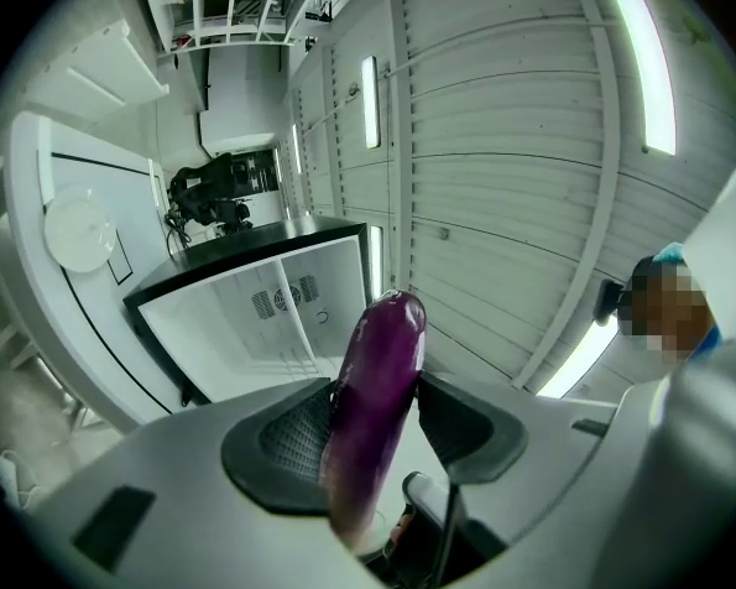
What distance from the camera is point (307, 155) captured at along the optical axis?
3950 millimetres

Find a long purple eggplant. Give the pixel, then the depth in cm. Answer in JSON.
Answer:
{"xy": [375, 405], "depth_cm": 8.1}

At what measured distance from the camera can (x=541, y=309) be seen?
135.1 centimetres

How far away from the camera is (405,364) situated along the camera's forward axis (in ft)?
0.273

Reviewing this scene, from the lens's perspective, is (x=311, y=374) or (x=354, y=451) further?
(x=311, y=374)

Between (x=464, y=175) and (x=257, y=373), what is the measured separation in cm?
213.3

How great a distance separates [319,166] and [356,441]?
4.769 m

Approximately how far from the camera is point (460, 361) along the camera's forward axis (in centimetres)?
247.9

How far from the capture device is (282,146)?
4.605m

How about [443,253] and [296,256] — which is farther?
[443,253]

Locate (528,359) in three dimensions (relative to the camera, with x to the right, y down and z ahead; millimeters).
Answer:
(1720, 725, 1585)

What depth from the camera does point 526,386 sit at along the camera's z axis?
166.0 cm

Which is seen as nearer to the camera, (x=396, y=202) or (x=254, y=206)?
(x=396, y=202)

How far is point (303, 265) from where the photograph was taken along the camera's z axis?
535 millimetres

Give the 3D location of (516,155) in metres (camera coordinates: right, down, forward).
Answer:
(1.205, -1.119, 1.031)

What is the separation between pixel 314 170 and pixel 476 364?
5132mm

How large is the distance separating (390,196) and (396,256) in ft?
2.889

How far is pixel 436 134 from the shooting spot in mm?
1499
